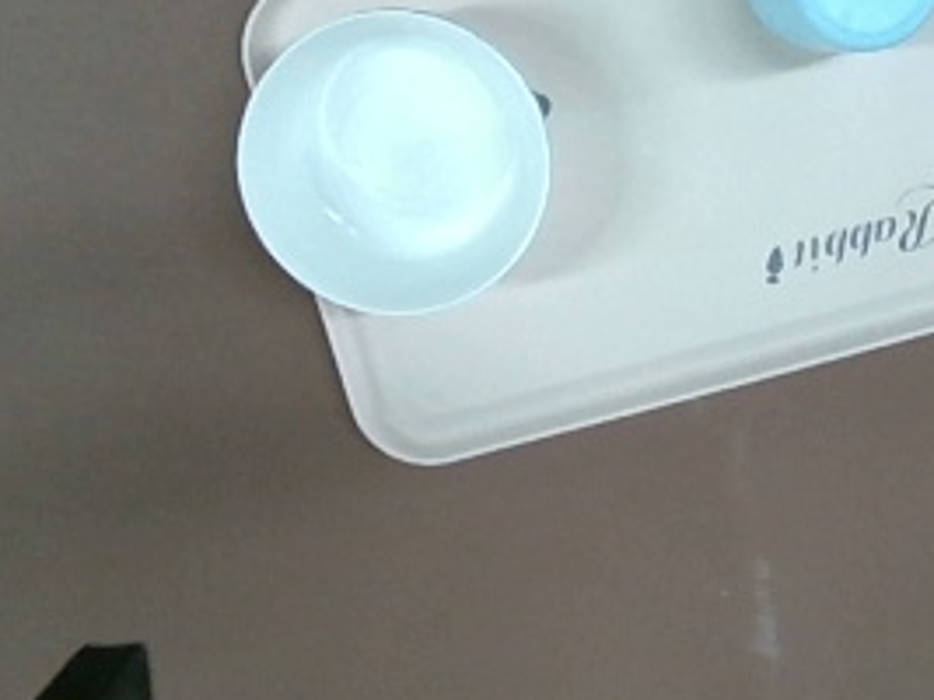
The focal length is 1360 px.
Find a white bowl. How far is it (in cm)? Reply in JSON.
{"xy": [393, 134], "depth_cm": 56.1}
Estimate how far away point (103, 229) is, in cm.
57.7
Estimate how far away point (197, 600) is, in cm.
60.8
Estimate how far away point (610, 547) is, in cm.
61.7
